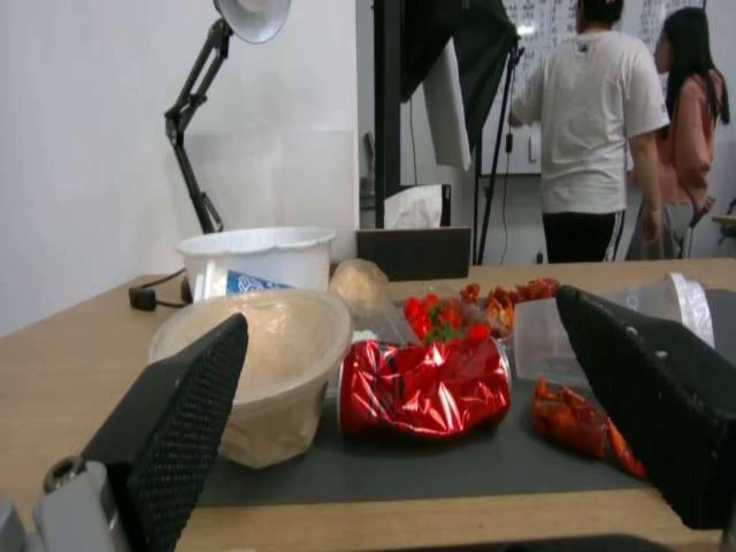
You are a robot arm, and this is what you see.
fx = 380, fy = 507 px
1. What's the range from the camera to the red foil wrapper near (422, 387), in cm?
29.6
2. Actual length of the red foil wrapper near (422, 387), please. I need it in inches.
5.0
